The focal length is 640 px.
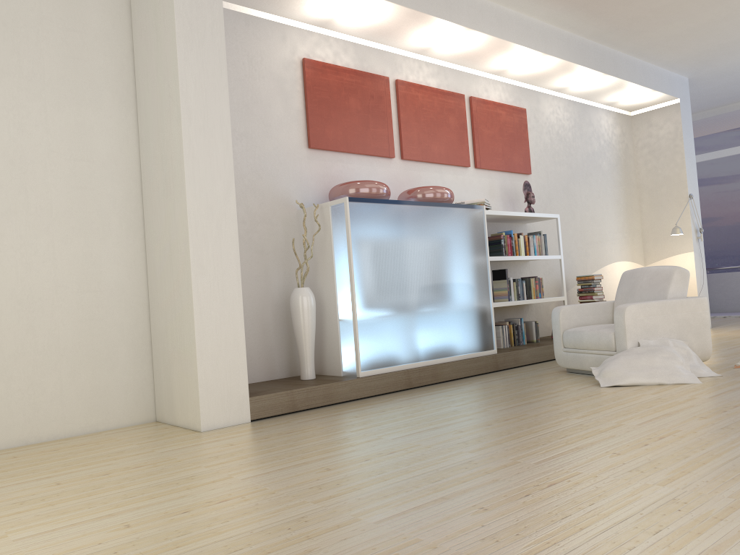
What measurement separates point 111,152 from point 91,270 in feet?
2.78

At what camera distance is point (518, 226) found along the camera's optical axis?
24.5 ft

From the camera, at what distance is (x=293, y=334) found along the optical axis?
211 inches

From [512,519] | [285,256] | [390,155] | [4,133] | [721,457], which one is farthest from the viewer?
[390,155]

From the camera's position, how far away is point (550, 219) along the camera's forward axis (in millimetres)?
7290

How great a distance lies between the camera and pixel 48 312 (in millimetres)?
4159

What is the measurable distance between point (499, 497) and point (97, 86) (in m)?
3.85

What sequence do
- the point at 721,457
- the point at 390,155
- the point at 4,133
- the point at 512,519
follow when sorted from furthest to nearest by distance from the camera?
the point at 390,155 > the point at 4,133 > the point at 721,457 > the point at 512,519

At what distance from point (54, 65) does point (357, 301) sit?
266 centimetres

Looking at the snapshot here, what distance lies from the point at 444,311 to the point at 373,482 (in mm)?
3060

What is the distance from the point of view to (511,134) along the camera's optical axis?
7.46 meters

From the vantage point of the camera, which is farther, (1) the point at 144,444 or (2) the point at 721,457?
(1) the point at 144,444

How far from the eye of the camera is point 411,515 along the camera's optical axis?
219cm

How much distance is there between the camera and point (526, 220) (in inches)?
283

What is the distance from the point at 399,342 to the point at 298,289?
3.06ft

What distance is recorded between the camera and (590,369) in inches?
206

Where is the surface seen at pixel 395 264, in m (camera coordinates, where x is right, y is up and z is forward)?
(0.21, 0.10, 5.24)

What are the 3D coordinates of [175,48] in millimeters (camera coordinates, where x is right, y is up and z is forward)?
(-1252, 1471, 4121)

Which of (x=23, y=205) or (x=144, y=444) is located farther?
(x=23, y=205)

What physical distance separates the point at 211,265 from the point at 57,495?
173cm

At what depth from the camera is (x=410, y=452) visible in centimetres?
309

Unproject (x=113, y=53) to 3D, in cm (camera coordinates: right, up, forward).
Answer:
(-183, 160, 457)

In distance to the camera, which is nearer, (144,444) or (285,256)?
(144,444)
